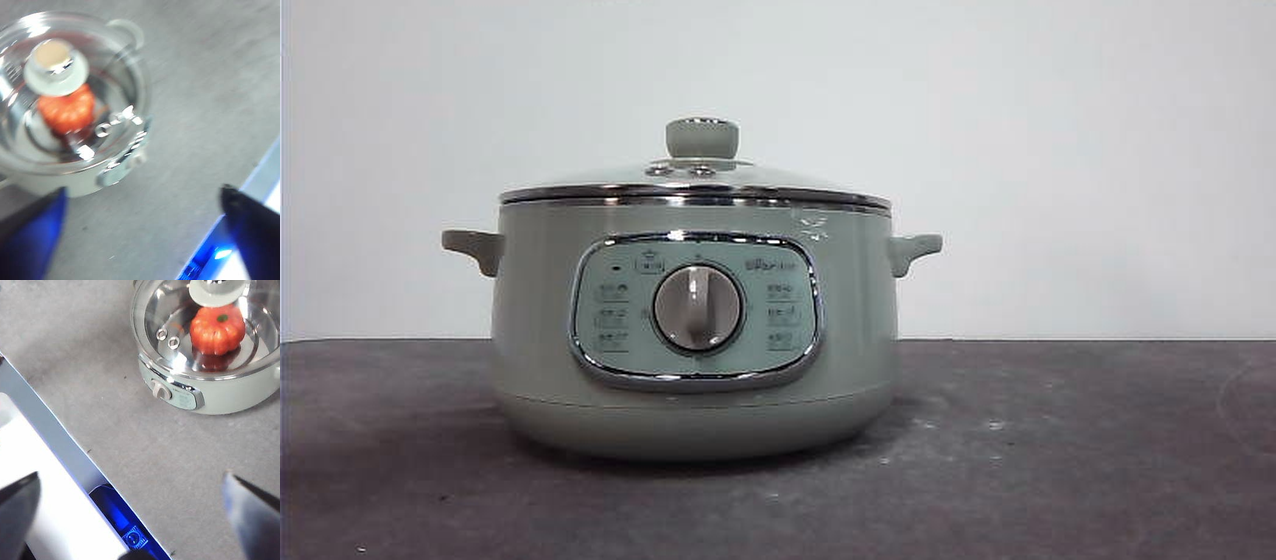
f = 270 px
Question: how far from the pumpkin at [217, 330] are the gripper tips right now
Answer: roughly 13.1 inches

